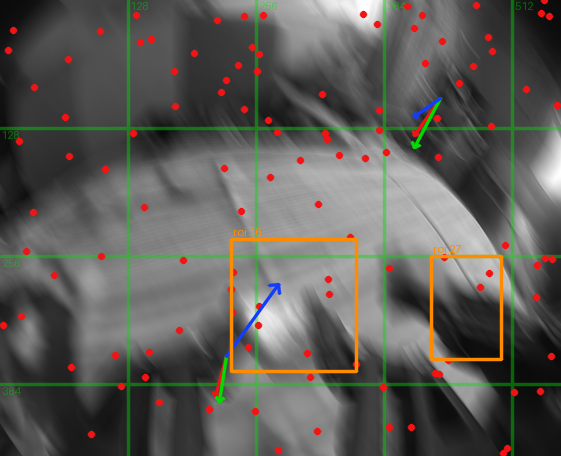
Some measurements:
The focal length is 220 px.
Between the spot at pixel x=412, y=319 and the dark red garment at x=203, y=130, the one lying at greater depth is the dark red garment at x=203, y=130.
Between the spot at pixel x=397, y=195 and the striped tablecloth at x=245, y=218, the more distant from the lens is the spot at pixel x=397, y=195.
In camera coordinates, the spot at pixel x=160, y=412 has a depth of 5 in.
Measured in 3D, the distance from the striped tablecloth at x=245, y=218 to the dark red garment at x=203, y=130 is 11 in.
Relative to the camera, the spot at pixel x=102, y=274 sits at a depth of 7 in.
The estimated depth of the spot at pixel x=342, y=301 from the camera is 8 in.
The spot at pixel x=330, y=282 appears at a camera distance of 9 in.
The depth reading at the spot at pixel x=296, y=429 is 5 in.
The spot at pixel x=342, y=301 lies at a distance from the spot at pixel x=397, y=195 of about 10 in.
